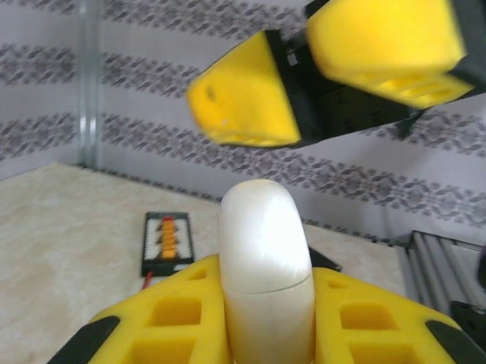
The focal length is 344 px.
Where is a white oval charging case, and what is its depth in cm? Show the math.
Pixel: (262, 264)
Endpoints: (220, 276), (312, 269)
Apparent span = √((312 − 220)² + (276 − 269)²) = 92 px
Actual span ≈ 1.9 cm
Depth = focal length × actual span / apparent span = 344 × 1.9 / 92 = 7.1 cm
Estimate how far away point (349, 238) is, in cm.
60.0
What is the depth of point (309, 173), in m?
0.691
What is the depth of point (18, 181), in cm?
61.4
